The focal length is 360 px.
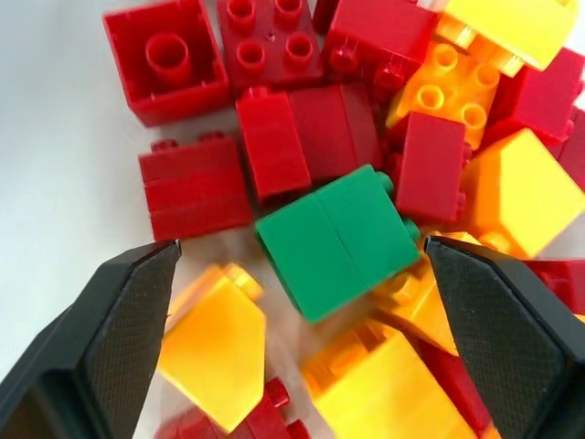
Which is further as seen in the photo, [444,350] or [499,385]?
[444,350]

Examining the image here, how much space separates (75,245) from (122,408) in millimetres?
74

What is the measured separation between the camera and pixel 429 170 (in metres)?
0.108

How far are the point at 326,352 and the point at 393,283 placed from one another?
0.106 ft

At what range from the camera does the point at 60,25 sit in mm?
127

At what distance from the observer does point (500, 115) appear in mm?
117

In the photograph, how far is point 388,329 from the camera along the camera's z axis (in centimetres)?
10.7

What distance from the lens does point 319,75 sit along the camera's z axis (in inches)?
4.61

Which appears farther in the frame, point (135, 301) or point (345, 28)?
point (345, 28)

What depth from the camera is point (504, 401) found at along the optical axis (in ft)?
0.228

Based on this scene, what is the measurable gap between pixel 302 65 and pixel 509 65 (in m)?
0.063

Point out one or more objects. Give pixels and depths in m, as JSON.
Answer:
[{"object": "small dark-green studded plastic brick", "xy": [335, 240], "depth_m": 0.102}]

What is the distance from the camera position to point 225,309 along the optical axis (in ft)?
0.329

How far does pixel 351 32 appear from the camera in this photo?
107mm

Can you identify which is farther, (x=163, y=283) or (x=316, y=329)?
(x=316, y=329)

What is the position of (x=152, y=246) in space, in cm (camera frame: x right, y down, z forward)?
(-3.4, 0.7, 8.9)

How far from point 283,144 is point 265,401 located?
79 mm

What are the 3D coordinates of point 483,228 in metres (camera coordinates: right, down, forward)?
(0.060, 0.003, 0.110)
